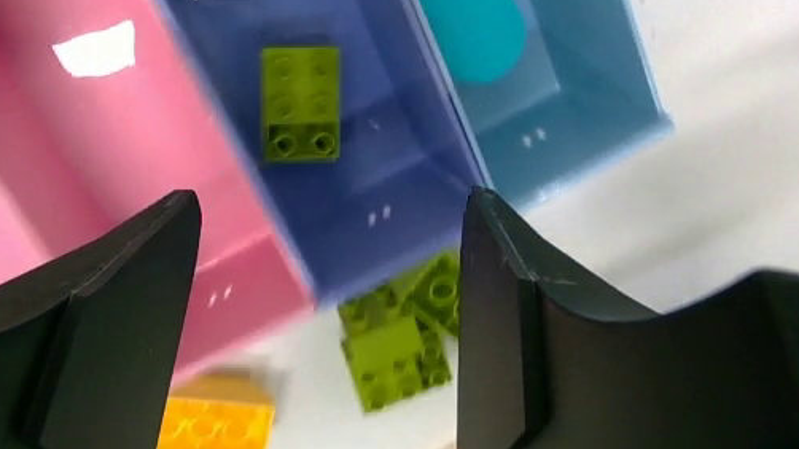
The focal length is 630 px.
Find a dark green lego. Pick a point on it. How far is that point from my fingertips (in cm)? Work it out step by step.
Where the fingertips would meet: at (300, 208), depth ≈ 14.9 cm
Dark green lego: at (300, 75), depth ≈ 25.8 cm
Forward = object depth − fingertip depth = 25.8 − 14.9 = 10.9 cm
Right of the fingertips ≈ -0.5 cm
Down from the fingertips ≈ -4.2 cm
Straight-line distance = √(forward² + right² + down²) = √(10.9² + (-0.5)² + (-4.2)²) = 11.7 cm
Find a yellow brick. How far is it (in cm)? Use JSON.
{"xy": [218, 419], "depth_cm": 28.9}
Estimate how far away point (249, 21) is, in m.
0.27
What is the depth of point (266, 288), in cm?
24.7
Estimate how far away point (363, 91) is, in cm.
28.4
